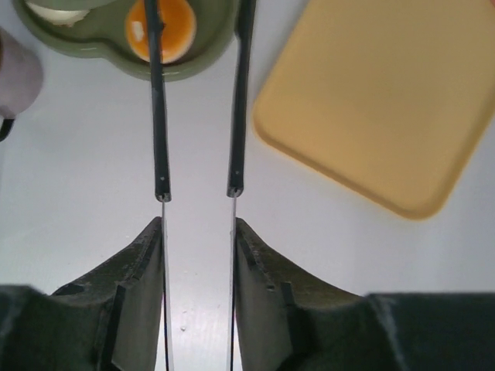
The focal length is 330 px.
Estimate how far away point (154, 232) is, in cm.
11.9
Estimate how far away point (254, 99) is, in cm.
35.4
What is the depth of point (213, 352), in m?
0.359
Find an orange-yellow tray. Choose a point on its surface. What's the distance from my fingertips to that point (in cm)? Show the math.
Where the fingertips would meet: pixel (199, 223), depth ≈ 14.9 cm
Orange-yellow tray: pixel (394, 71), depth ≈ 34.9 cm
Forward = object depth - fingertip depth = 34.9 - 14.9 = 20.0 cm
Right of the fingertips ≈ 20.4 cm
Down from the fingertips ≈ -13.7 cm
Total distance = √(forward² + right² + down²) = √(20.0² + 20.4² + (-13.7)²) = 31.7 cm
